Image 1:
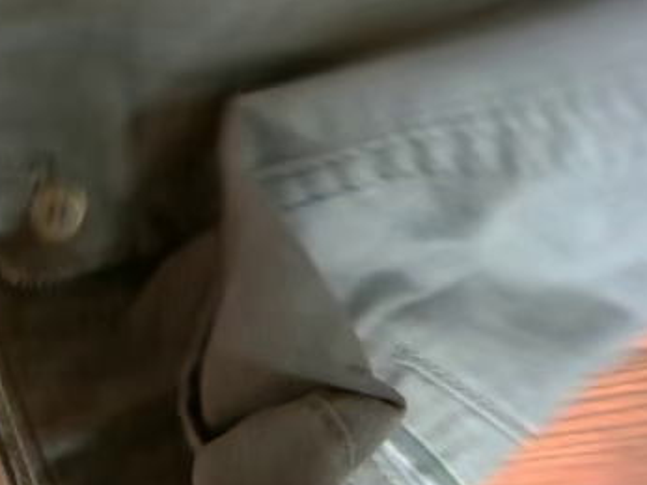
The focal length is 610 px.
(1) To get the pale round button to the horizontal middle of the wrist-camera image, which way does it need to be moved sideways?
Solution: right
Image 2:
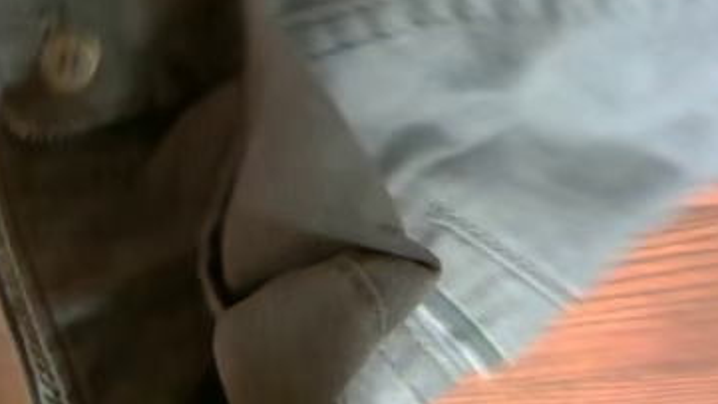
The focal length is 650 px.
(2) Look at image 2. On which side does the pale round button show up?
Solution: left
